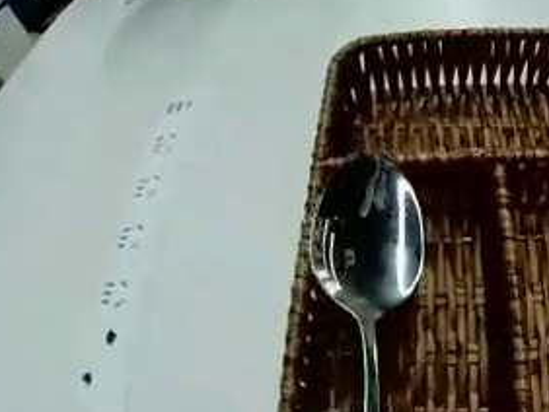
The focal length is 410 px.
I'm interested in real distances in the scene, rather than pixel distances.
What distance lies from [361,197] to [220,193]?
15.5 cm

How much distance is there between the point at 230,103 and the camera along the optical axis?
32.6cm

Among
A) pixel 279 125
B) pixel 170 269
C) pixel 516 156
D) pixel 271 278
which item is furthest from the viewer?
pixel 279 125

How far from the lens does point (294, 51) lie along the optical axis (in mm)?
338

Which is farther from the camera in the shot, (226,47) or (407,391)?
(226,47)

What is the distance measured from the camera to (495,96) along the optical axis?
0.22 metres

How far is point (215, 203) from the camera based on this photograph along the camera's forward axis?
0.27 metres

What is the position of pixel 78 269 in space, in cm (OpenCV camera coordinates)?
(-15.4, 4.5, 29.1)

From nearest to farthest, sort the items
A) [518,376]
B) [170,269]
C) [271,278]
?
[518,376] → [271,278] → [170,269]

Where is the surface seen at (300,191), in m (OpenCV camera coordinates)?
(0.016, -0.009, 0.246)

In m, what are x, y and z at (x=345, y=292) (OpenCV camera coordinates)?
(0.022, 0.028, 0.127)

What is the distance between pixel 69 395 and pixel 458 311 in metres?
0.25

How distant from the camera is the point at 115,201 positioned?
314mm

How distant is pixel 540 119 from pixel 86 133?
0.41m

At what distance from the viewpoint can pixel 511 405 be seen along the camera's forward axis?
0.12 m

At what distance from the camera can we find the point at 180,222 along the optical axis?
27.3 cm

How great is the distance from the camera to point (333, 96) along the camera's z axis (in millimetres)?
211

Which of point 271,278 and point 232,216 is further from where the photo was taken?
point 232,216

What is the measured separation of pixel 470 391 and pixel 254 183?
0.587ft

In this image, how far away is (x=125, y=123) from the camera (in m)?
0.38

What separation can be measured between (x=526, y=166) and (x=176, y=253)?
20.8 centimetres

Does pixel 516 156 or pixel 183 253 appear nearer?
pixel 516 156

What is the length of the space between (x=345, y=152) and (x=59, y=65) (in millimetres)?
579
